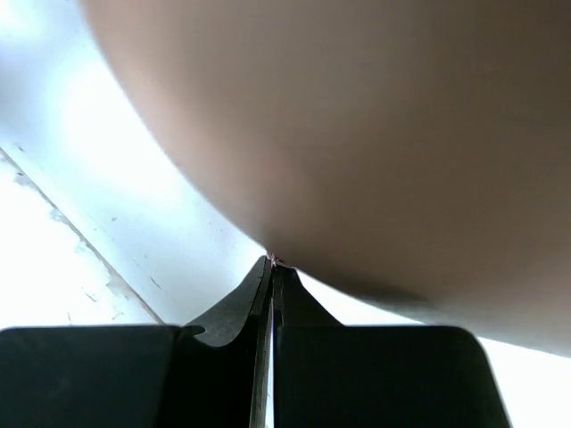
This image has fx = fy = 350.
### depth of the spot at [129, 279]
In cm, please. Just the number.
26.3

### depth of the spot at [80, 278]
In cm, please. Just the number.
26.9

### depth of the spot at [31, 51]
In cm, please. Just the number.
27.5

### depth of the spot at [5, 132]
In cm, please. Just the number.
28.0

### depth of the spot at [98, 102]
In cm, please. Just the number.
26.6

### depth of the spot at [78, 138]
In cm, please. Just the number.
26.9

